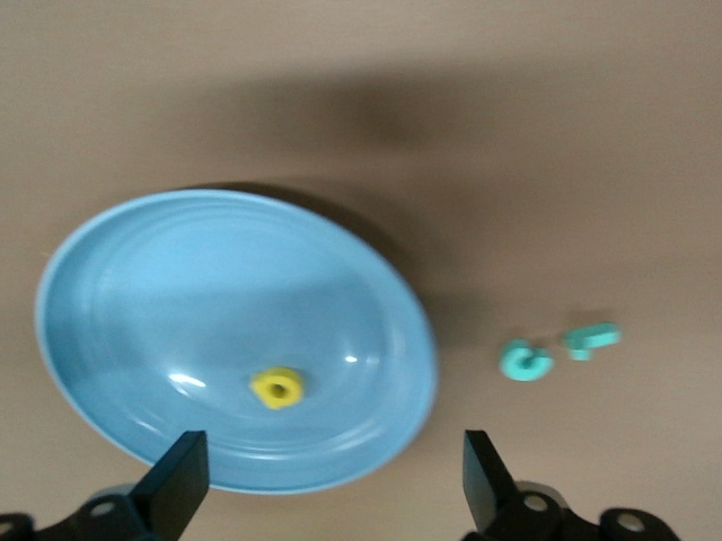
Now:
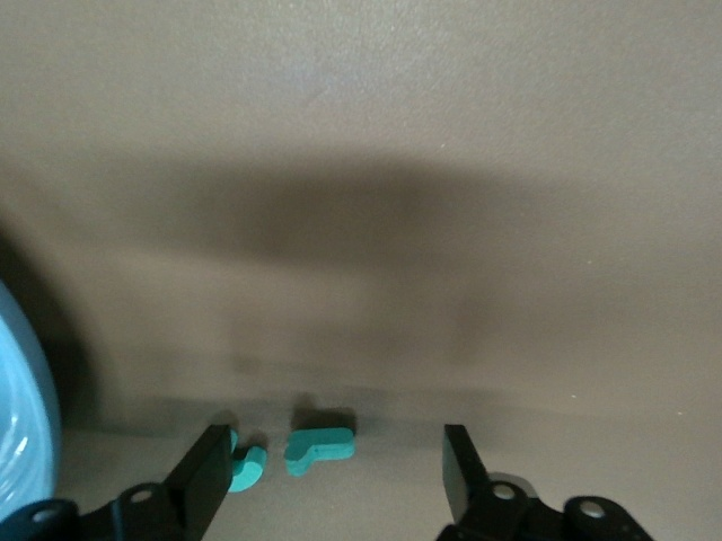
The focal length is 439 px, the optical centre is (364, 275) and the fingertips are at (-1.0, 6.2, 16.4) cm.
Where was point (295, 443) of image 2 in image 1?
[570, 339]
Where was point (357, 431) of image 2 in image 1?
[616, 322]
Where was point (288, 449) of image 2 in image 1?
[567, 343]
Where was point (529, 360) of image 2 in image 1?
out of view
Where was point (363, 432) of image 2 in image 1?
[622, 321]
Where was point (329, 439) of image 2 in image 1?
[596, 332]
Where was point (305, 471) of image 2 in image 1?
[588, 355]
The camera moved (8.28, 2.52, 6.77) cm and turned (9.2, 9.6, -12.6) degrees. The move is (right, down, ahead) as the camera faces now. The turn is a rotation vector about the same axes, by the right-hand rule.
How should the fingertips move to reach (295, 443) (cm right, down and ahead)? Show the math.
In image 1: (570, 339)
Lens distortion: small
Corrected for the turn = (570, 339) rotated by (-9.2, -9.6, 12.6) degrees = (467, 442)
Parallax in x = 467 - 295 = 172 px
Pixels from centre = 467 - 364 = 103 px
Depth = (focal length * move right - pixels from centre * move ahead) / parallax = (439 * 8.28 - 103 * 6.77) / 172 = (3634.92 - 697.31) / 172 = 2937.61 / 172 = 17.1 cm
Right of the camera = (x - centre x) * depth / focal length = (295 - 364) * 17.1 / 439 = -2.7 cm
Down from the camera = (y - centre y) * depth / focal length = (443 - 275) * 17.1 / 439 = 6.5 cm
Offset = (right, down, depth) - fingertips = (-2.7, 6.5, 17.1) - (-1.0, 6.2, 16.4) = (-1.7, 0.3, 0.7) cm
Between the fingers? maybe
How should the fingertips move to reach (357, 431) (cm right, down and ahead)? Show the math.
In image 1: (616, 322)
Lens distortion: small
Corrected for the turn = (616, 322) rotated by (-9.2, -9.6, 12.6) degrees = (511, 433)
Parallax in x = 511 - 357 = 154 px
Pixels from centre = 511 - 364 = 147 px
Depth = (focal length * move right - pixels from centre * move ahead) / parallax = (439 * 8.28 - 147 * 6.77) / 154 = (3634.92 - 995.19) / 154 = 2639.73 / 154 = 17.1 cm
Right of the camera = (x - centre x) * depth / focal length = (357 - 364) * 17.1 / 439 = -0.3 cm
Down from the camera = (y - centre y) * depth / focal length = (431 - 275) * 17.1 / 439 = 6.1 cm
Offset = (right, down, depth) - fingertips = (-0.3, 6.1, 17.1) - (-1.0, 6.2, 16.4) = (0.7, -0.1, 0.7) cm
Between the fingers? maybe
